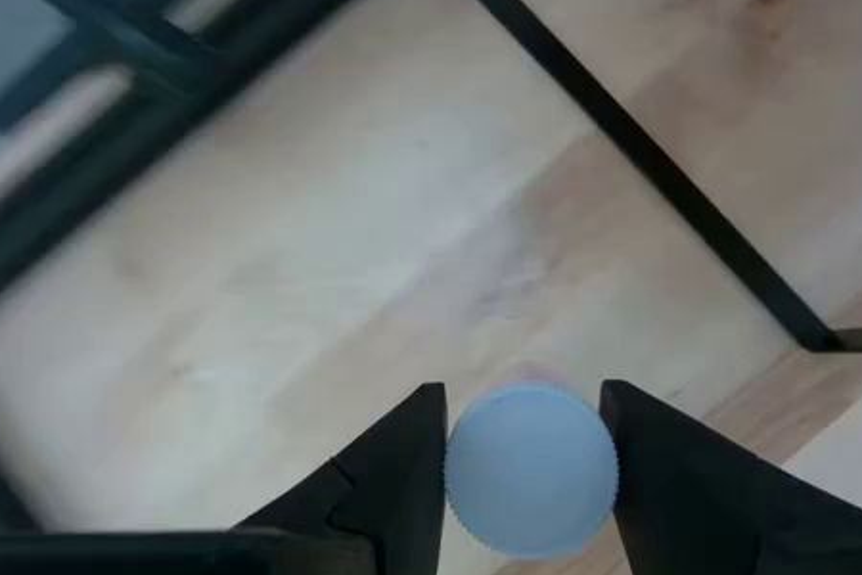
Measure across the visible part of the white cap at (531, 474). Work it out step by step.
Actual span: about 2.6 cm
Endpoints: (531, 384), (531, 558)
Span in the image = 558 - 384 = 174 px
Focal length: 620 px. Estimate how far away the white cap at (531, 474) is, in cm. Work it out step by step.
Depth = focal length * actual span / span in the image = 620 * 2.6 / 174 = 9.3 cm
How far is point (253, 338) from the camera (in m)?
0.23
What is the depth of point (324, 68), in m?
0.23
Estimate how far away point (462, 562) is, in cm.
21.4
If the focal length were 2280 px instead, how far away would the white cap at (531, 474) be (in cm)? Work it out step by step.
Depth = focal length * actual span / span in the image = 2280 * 2.6 / 174 = 34.1 cm
